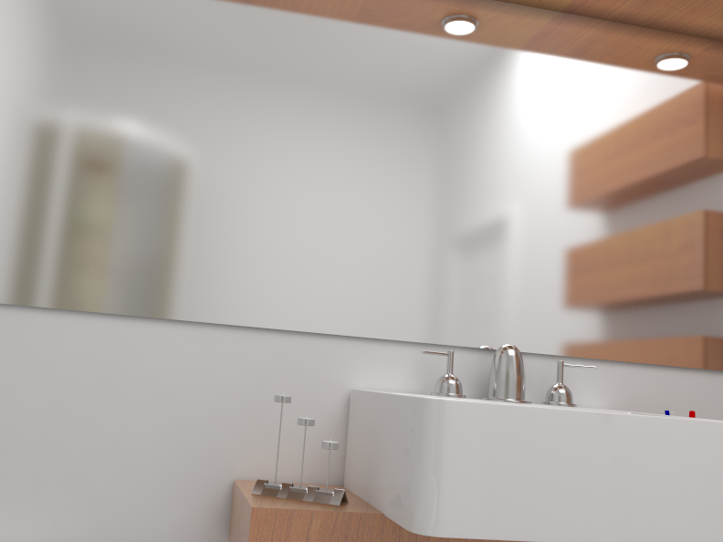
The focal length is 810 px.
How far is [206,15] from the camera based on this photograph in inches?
73.7

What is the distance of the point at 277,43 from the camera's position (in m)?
1.91

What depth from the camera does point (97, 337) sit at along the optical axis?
5.72 feet

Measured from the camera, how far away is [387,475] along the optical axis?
1.49m

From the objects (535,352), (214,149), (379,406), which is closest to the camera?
(379,406)

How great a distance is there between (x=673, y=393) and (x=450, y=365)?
621 mm

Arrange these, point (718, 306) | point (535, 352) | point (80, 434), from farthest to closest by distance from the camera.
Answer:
point (718, 306), point (535, 352), point (80, 434)

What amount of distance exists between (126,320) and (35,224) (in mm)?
287

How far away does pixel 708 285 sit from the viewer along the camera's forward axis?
2.11 m

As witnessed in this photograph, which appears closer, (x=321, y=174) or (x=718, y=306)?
(x=321, y=174)

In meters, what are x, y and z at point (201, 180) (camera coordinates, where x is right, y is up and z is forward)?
(-0.37, 0.21, 1.83)

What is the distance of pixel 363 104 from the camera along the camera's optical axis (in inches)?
76.4

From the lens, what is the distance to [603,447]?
1.40 meters

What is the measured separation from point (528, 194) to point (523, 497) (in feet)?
2.89

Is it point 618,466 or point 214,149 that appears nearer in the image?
point 618,466

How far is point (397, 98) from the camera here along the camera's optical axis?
197 cm

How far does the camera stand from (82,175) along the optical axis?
1764 mm

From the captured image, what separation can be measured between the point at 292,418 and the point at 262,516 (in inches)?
15.8

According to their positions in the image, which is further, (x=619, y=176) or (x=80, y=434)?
(x=619, y=176)

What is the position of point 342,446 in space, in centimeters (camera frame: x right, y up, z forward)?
(-4, -40, 185)

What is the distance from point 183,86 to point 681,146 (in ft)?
4.22

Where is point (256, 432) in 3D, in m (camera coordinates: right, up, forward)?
(-0.23, -0.36, 1.80)

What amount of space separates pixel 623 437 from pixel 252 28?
121 cm
